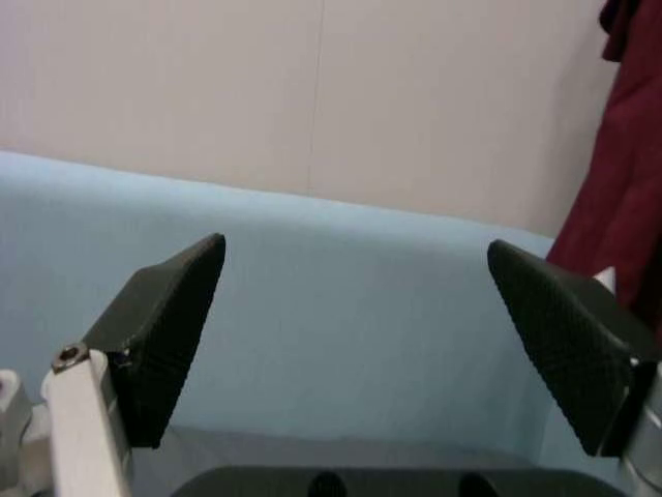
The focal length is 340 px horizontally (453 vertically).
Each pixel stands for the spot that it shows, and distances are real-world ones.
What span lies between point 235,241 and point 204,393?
10.44 inches

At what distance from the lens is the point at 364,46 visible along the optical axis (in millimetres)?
718

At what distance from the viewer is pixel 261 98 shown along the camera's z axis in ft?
2.397

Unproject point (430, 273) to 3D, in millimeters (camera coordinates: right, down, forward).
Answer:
(207, 33, 673)

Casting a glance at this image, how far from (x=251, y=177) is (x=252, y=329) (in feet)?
0.857

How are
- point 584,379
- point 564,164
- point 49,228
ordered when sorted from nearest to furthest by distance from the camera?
point 584,379 < point 49,228 < point 564,164

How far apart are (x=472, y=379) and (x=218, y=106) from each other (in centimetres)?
71.8

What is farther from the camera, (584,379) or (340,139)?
(340,139)

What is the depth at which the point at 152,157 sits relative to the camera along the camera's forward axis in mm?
743

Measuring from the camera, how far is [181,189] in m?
0.655

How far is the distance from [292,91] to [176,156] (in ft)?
0.929

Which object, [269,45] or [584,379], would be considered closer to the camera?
[584,379]

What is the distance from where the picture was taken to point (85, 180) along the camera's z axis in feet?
2.106

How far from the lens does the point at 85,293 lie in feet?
2.192

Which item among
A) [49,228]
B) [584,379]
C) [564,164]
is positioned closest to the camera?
[584,379]

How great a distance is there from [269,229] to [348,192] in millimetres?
223

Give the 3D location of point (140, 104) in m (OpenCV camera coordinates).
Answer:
(-0.410, -0.242, 0.718)

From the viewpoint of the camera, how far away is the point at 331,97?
0.737 m

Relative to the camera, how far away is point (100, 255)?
0.652 m

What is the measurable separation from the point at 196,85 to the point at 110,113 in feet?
0.639

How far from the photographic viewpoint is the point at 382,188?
786 millimetres

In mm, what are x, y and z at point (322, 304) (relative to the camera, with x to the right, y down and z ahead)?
(-12, 80, 679)

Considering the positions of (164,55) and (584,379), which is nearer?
(584,379)
